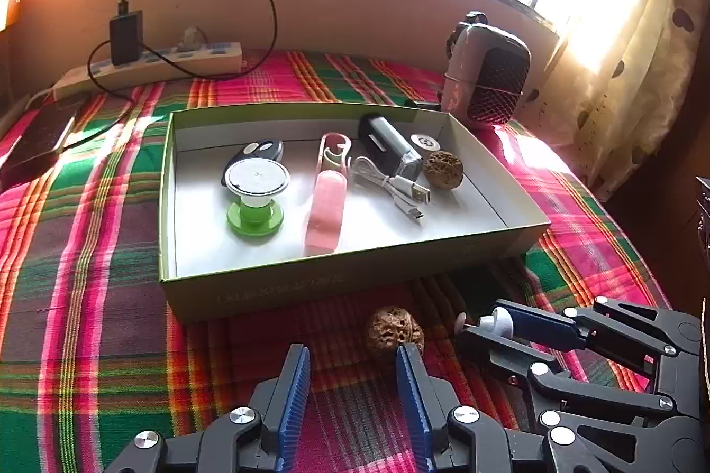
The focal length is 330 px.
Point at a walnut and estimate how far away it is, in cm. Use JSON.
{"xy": [395, 333], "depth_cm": 13.4}
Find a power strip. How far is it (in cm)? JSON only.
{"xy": [150, 65], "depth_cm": 27.0}
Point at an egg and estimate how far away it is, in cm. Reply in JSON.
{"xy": [496, 321], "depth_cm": 15.0}
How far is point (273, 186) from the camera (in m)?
0.157
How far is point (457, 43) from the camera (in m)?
0.279
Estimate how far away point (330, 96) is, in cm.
32.4
